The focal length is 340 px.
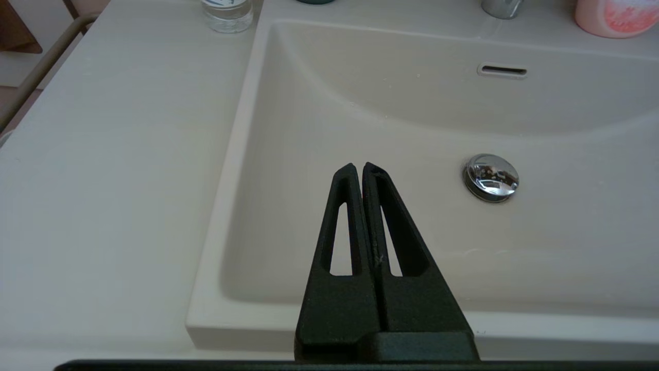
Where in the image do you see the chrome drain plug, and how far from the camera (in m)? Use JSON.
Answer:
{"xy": [491, 177], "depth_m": 0.424}

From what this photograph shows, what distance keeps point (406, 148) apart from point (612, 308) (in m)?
0.289

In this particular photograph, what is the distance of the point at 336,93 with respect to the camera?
436mm

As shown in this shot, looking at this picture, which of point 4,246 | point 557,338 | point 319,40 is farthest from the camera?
point 319,40

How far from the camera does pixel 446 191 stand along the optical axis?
0.424 meters

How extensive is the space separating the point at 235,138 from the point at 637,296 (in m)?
0.457

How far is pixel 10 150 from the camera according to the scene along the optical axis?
1.040 feet

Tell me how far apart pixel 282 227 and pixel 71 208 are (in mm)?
189

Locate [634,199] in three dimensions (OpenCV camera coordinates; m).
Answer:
(0.383, 0.011, 0.411)

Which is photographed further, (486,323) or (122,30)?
(122,30)

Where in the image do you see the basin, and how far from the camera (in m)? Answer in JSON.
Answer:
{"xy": [412, 119], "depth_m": 0.463}

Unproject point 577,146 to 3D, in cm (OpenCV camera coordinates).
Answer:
(34.8, -6.2, 46.0)

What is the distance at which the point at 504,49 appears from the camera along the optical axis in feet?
1.321

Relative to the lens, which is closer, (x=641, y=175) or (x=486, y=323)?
(x=486, y=323)

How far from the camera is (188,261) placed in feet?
0.914

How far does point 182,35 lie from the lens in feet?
1.418

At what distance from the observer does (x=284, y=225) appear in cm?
32.7

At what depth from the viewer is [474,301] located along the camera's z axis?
1.148 feet

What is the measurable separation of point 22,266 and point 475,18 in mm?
545
